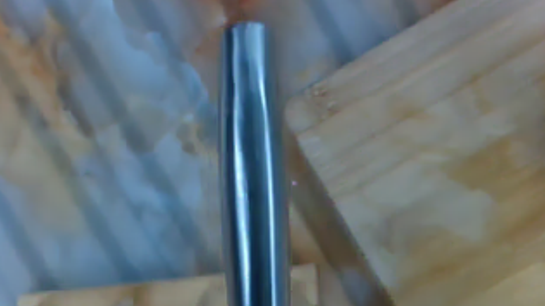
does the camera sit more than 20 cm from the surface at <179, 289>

Yes

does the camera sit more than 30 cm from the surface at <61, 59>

Yes

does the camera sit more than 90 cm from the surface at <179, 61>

No

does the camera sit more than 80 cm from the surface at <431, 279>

No

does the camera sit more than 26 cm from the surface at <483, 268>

Yes

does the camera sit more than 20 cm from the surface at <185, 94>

Yes

